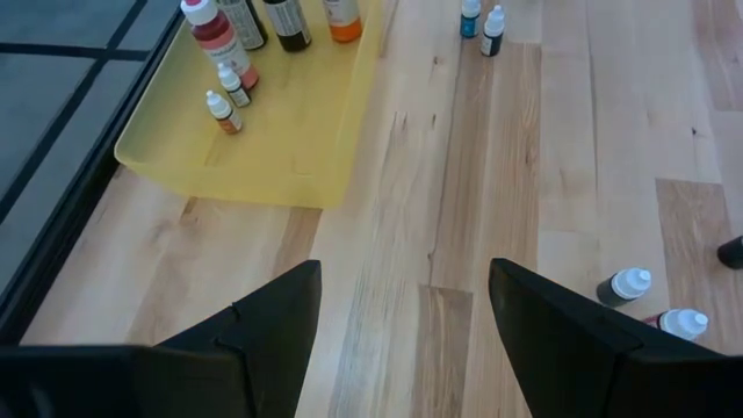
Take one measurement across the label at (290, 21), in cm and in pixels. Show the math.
Actual span ≈ 3.1 cm
Edges: (274, 27), (303, 17)
Span in pixels = √((303 - 274)² + (27 - 17)²) = 31 px
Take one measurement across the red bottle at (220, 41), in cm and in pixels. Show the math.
Actual span ≈ 3.3 cm
Edges: (205, 51), (235, 32)
Span in pixels = √((235 - 205)² + (51 - 32)²) = 36 px
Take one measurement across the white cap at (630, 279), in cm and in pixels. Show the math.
Actual span ≈ 1.9 cm
Edges: (630, 268), (630, 298)
Span in pixels = 298 - 268 = 30 px
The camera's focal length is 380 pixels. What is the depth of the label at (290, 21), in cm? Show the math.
Depth = focal length × actual span / span in pixels = 380 × 3.1 / 31 = 38.0 cm
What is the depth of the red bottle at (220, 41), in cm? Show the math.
Depth = focal length × actual span / span in pixels = 380 × 3.3 / 36 = 34.8 cm
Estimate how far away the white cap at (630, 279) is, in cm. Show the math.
Depth = focal length × actual span / span in pixels = 380 × 1.9 / 30 = 24.1 cm
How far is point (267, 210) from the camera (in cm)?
33.2
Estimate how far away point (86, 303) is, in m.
0.316
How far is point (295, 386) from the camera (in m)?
0.084
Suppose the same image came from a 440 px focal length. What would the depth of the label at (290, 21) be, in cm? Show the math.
Depth = focal length × actual span / span in pixels = 440 × 3.1 / 31 = 44.0 cm
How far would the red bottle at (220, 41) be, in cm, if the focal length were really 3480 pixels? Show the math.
Depth = focal length × actual span / span in pixels = 3480 × 3.3 / 36 = 319.0 cm
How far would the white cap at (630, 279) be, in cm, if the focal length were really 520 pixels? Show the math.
Depth = focal length × actual span / span in pixels = 520 × 1.9 / 30 = 32.9 cm
